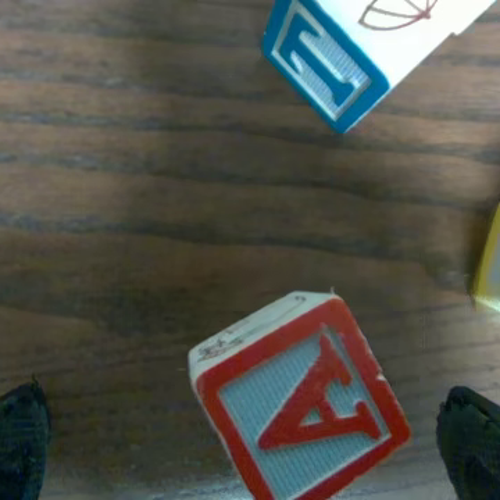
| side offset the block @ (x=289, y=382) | 0.8 cm to the right. |
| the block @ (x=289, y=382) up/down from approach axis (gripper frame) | 1.9 cm up. |
